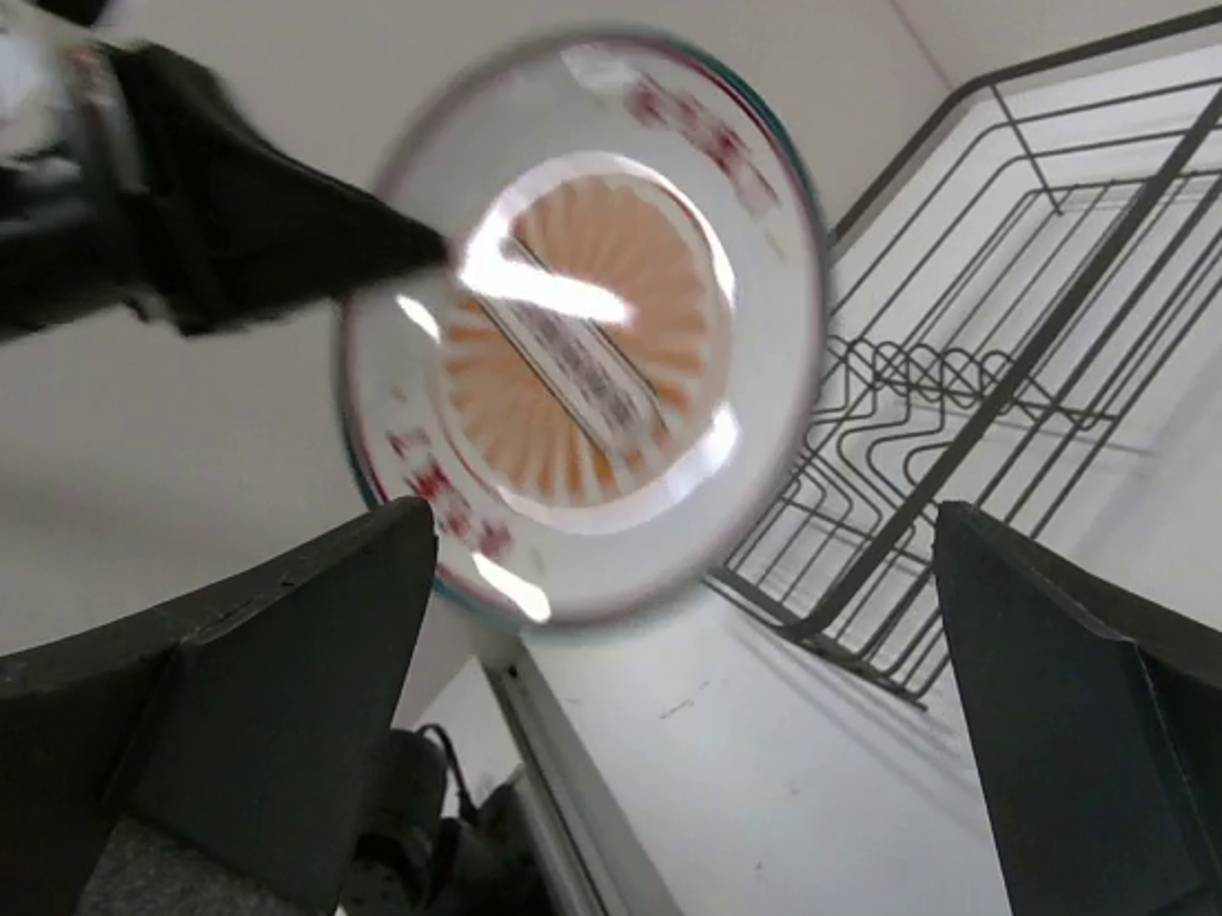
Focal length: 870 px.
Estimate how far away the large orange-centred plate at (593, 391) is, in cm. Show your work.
Actual size ≈ 19.0 cm
Edge pixels: (582, 34), (582, 624)
Size in the image = 624 - 34 = 590 px
Distance from the camera = focal length × actual size / size in the image = 870 × 19.0 / 590 = 28.0 cm
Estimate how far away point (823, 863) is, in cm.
39.9
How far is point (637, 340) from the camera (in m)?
0.281
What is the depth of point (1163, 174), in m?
0.394
